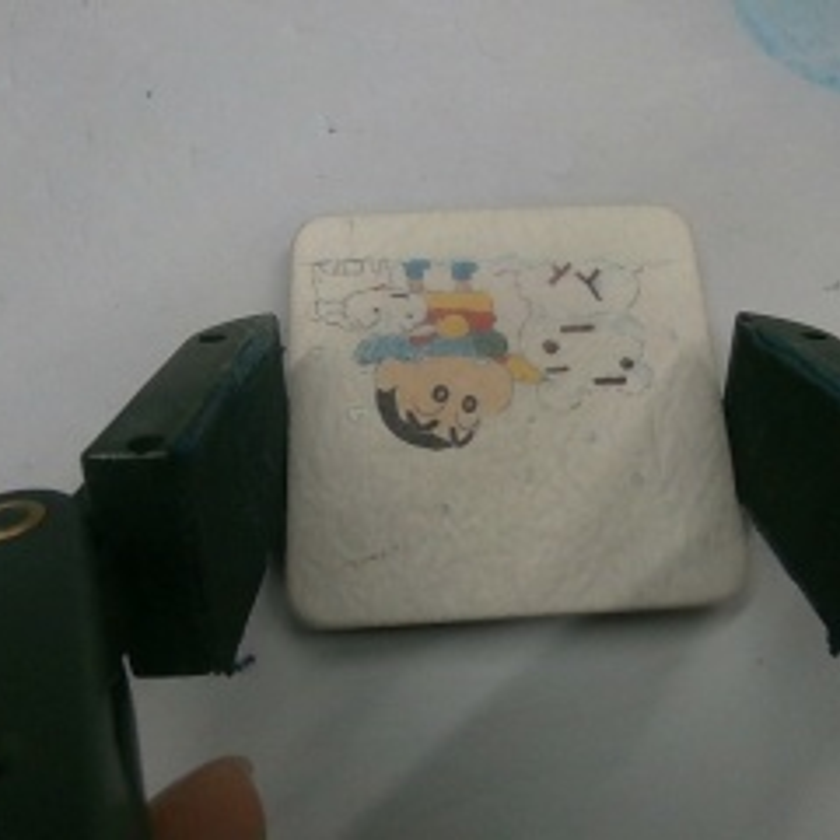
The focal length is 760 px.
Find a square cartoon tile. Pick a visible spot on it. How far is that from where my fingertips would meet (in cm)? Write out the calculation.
Where the fingertips would meet: pixel (503, 387), depth ~ 10.8 cm
Square cartoon tile: pixel (512, 467), depth ~ 9.5 cm
Forward = object depth - fingertip depth = 9.5 - 10.8 = -1.3 cm
Right of the fingertips ~ 0.1 cm
Down from the fingertips ~ 1.0 cm
Total distance = sqrt(forward**2 + right**2 + down**2) = sqrt((-1.3)**2 + 0.1**2 + 1.0**2) = 1.6 cm
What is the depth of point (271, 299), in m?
0.11
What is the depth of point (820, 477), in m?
0.08
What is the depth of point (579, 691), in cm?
9.7
